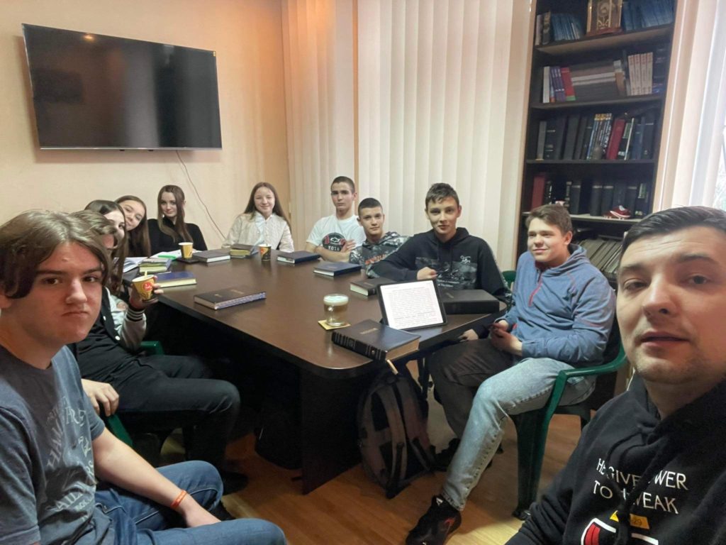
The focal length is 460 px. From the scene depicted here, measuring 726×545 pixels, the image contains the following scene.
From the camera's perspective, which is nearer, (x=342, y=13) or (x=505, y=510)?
(x=505, y=510)

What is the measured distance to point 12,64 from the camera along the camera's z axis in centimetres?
320

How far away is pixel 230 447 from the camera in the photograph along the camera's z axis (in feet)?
7.29

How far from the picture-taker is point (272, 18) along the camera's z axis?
4449 millimetres

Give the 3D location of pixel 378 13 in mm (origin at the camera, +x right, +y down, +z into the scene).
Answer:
(120, -2027, 3621)

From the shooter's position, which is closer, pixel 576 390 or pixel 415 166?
pixel 576 390

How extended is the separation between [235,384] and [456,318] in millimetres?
1179

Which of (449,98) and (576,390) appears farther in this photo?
(449,98)

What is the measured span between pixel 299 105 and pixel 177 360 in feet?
10.4

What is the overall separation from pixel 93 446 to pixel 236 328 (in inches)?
24.4

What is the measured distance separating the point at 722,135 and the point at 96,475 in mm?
2969

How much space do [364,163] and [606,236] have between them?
201 centimetres

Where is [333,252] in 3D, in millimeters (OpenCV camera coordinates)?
(-213, -141, 3348)

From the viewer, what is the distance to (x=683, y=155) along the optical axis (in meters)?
2.41

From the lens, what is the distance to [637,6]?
2.39 meters

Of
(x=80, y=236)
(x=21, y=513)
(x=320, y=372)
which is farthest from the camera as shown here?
(x=320, y=372)

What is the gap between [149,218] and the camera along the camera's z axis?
3926 millimetres

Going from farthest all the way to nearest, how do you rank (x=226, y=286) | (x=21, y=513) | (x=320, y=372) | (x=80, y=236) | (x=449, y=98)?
1. (x=449, y=98)
2. (x=226, y=286)
3. (x=320, y=372)
4. (x=80, y=236)
5. (x=21, y=513)

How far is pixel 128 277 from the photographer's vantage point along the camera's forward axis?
2381mm

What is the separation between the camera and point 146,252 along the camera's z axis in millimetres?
2988

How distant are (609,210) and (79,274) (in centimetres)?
274

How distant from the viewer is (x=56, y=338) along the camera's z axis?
34.2 inches

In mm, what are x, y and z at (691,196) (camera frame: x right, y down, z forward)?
(1718, -399, 2414)
